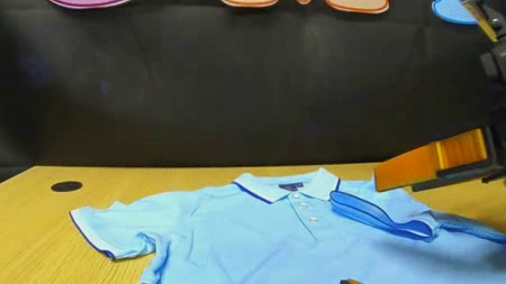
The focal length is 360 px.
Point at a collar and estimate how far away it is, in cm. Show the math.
Location: (319, 181)
Edges: (241, 188), (340, 183)
Size in pixels = sqrt((340 - 241)^2 + (188 - 183)^2) = 99 px
Actual size: about 15.2 cm
Distance = focal length * actual size / size in pixels = 360 * 15.2 / 99 = 55.3 cm
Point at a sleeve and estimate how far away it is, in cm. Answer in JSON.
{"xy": [124, 229], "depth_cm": 36.9}
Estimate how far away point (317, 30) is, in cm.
63.0
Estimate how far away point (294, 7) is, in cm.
61.6
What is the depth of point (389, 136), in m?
0.70
